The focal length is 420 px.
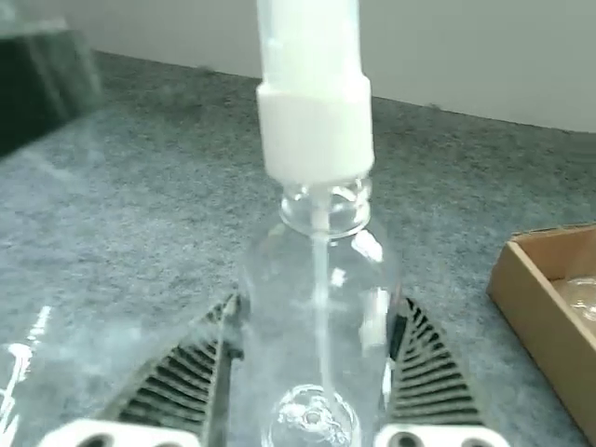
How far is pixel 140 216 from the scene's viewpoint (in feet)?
0.938

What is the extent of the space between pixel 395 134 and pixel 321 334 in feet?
0.997

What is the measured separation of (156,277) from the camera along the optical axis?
24.7 centimetres

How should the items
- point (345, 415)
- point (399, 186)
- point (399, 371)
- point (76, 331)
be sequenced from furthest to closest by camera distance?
1. point (399, 186)
2. point (76, 331)
3. point (345, 415)
4. point (399, 371)

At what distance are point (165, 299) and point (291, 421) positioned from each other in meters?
0.138

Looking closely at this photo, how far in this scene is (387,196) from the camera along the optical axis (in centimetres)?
31.3

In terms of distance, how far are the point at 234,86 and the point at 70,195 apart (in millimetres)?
209

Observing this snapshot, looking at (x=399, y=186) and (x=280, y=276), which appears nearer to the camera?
(x=280, y=276)

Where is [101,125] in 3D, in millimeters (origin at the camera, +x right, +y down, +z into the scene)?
(-182, -87, 371)

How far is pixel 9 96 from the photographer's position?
9.2 centimetres

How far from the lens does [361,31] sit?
39.6 cm

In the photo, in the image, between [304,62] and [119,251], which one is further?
[119,251]

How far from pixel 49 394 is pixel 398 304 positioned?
173 mm

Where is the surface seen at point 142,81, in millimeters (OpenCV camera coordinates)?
(-173, -149, 439)

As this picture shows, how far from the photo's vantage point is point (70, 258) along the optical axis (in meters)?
0.255

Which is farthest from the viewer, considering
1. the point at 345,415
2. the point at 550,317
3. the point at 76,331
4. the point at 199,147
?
the point at 199,147

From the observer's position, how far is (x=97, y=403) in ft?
0.628

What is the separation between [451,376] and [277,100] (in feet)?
0.224

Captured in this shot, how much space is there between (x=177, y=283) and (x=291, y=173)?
0.183 metres

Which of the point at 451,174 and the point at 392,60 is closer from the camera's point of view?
the point at 451,174

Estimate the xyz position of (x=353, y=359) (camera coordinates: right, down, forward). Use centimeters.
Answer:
(1.2, 3.6, 11.2)

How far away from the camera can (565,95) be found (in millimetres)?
379

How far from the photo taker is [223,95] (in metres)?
0.424
